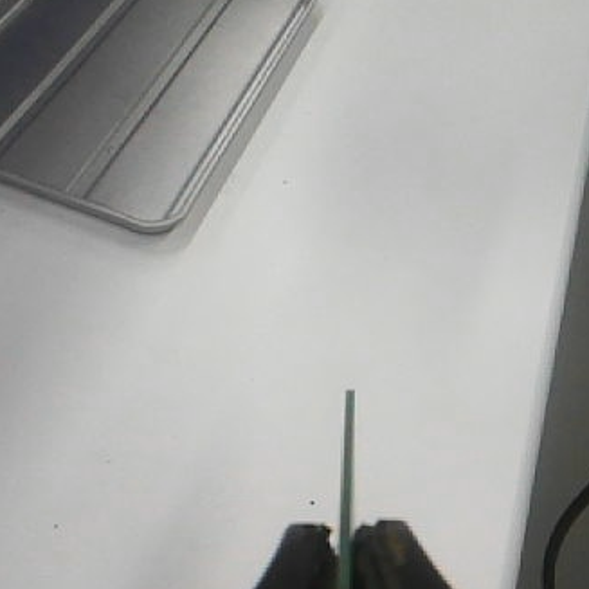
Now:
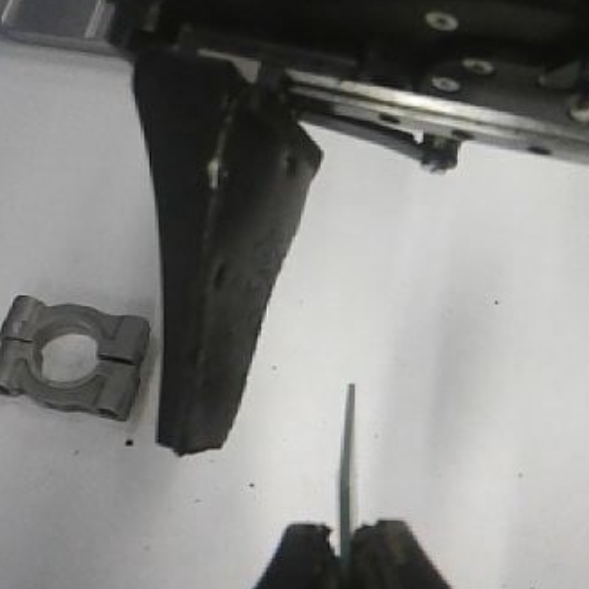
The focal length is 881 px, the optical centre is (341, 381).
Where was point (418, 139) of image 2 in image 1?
moved
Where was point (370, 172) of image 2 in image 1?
[218, 346]
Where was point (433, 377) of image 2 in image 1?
[222, 568]
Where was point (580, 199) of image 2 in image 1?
[418, 416]
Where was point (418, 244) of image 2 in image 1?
[246, 427]
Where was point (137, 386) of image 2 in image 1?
out of view
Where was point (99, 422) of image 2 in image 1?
out of view
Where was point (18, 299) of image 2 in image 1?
out of view
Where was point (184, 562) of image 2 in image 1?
out of view
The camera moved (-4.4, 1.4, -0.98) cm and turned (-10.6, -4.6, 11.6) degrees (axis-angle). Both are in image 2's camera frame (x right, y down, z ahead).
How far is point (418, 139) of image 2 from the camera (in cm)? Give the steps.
Same point in image 1: it moved, so can't triangulate
Estimated depth ≈ 19.0 cm
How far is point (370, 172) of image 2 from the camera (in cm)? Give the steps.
Same point in image 1: (218, 346)
Lens distortion: small
Without the rotation = (218, 346) rotated by (10.6, 4.6, -11.6) degrees = (266, 201)
Parallax in x = 266 − 370 = -104 px
Pixels from centre = 266 − 341 = -75 px
Depth = (focal length × move right − pixels from centre × move ahead) ÷ parallax = (881 × (-4.4) − (-75) × (-0.98)) ÷ (-104) = (-3876.4 − 73.5) ÷ (-104) = -3949.9 ÷ (-104) = 38.0 cm
